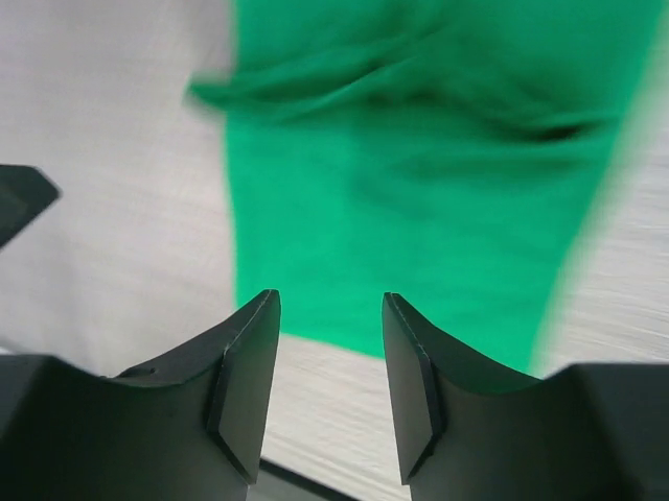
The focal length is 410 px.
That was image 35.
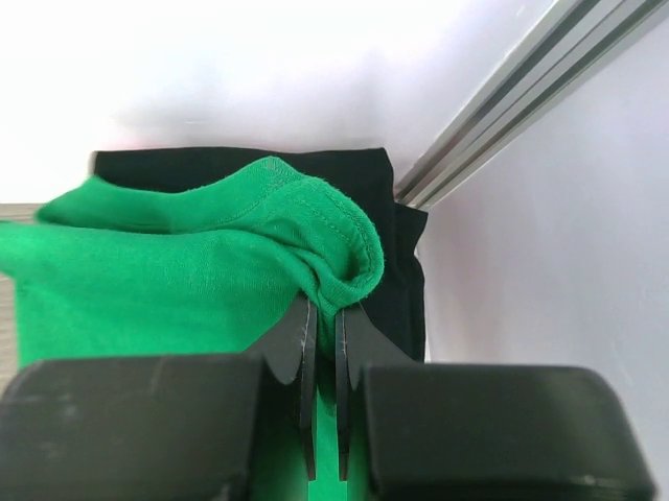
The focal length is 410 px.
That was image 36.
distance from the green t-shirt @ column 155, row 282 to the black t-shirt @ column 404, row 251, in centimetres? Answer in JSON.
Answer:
{"answer_cm": 20.2}
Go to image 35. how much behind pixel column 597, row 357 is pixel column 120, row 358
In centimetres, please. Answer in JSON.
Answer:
{"answer_cm": 17.1}
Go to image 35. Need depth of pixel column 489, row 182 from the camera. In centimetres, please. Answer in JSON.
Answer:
{"answer_cm": 20.0}
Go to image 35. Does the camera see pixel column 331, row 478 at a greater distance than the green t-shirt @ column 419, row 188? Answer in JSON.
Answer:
{"answer": true}
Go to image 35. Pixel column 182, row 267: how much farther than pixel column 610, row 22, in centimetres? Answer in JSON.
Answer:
{"answer_cm": 14.8}
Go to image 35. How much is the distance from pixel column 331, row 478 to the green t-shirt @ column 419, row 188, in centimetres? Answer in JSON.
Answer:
{"answer_cm": 27.1}
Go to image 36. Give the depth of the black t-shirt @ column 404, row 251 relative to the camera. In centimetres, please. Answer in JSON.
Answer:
{"answer_cm": 31.3}
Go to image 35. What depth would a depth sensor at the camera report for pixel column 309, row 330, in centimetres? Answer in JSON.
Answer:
{"answer_cm": 28.5}
